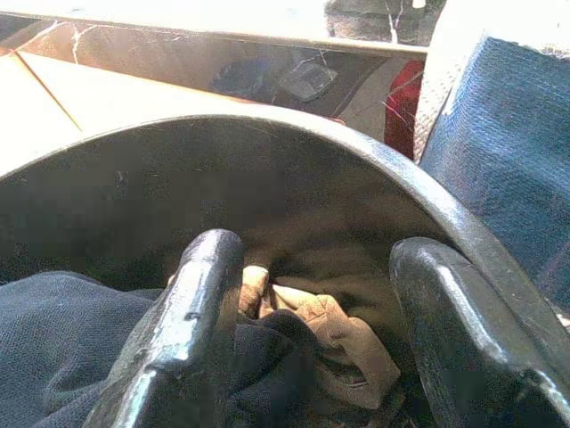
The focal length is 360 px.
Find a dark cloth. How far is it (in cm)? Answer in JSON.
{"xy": [66, 325], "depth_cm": 13.1}
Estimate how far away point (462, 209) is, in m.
0.10
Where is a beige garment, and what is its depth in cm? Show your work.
Pixel: (351, 347)
Opposite edges: (285, 287), (381, 400)
Size in pixels = sqrt((381 - 285)^2 + (400 - 287)^2) = 148 px
Real size: about 9.0 cm
Depth = focal length * real size / size in pixels = 360 * 9.0 / 148 = 21.9 cm
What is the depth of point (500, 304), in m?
0.07
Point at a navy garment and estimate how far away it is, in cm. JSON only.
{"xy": [497, 151], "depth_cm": 20.8}
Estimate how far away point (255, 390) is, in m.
0.14
